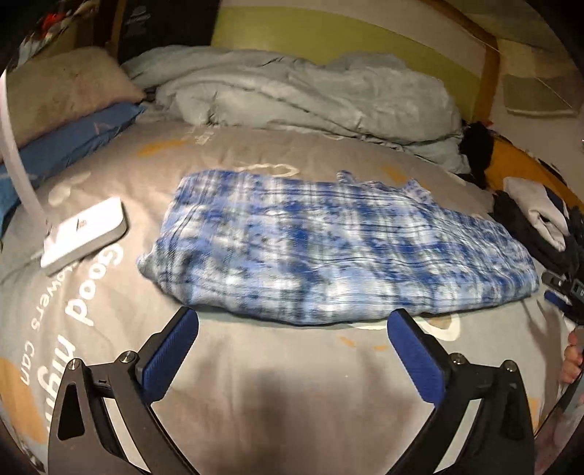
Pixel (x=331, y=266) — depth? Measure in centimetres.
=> Approximately 19.5 centimetres.
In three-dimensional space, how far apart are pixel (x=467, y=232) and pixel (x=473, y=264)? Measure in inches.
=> I get 4.2 inches.
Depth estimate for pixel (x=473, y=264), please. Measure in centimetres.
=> Pixel (x=473, y=264) sits about 20.8 centimetres away.
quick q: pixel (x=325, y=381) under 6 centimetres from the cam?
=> nope
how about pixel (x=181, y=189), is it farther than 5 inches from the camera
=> yep
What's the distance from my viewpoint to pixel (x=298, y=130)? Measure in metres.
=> Its depth is about 0.598 metres.
